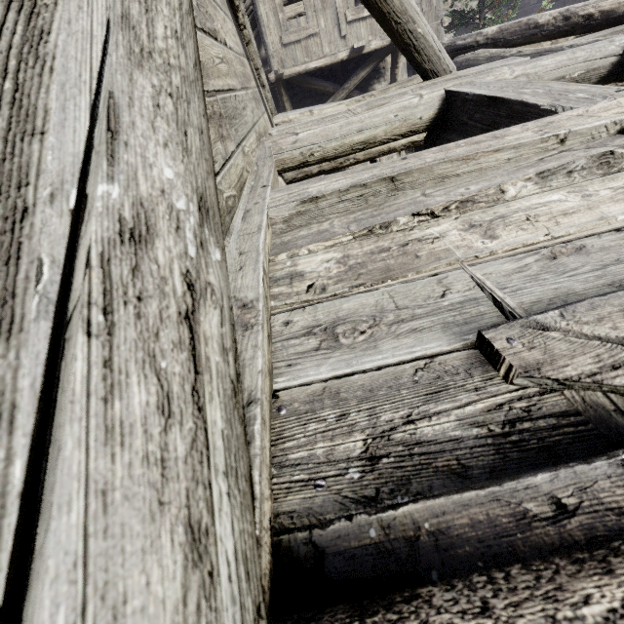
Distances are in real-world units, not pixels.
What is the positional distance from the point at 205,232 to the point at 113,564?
46cm

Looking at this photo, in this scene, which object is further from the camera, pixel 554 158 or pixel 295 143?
pixel 295 143

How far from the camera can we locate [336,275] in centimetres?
142

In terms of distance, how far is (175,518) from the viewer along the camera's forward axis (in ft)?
1.10

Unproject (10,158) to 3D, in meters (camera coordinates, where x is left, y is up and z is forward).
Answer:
(0.39, 0.20, 0.40)

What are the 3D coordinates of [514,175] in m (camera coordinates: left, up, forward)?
(-1.04, 0.70, 1.61)

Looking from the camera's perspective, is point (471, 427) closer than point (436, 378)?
Yes

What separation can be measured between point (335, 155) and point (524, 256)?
3.20 metres

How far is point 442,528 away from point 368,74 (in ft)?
50.5

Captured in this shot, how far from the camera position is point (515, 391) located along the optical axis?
2.67ft

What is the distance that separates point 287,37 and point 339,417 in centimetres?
1433

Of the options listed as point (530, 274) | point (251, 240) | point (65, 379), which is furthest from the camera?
point (251, 240)

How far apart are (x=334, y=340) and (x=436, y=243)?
701mm

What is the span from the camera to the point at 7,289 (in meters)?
0.34

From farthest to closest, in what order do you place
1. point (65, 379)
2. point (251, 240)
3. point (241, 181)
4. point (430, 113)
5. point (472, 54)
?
point (472, 54) → point (430, 113) → point (241, 181) → point (251, 240) → point (65, 379)

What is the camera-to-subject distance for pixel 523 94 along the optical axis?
265 centimetres

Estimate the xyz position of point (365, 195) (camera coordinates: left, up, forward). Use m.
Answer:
(-0.32, 0.69, 1.85)

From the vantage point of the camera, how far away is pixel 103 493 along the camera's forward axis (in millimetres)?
305

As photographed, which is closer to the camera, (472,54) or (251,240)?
(251,240)

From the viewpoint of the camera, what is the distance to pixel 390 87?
6879mm

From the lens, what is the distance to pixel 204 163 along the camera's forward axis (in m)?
0.64

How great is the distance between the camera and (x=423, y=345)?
101 centimetres

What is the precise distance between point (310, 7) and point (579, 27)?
351 inches
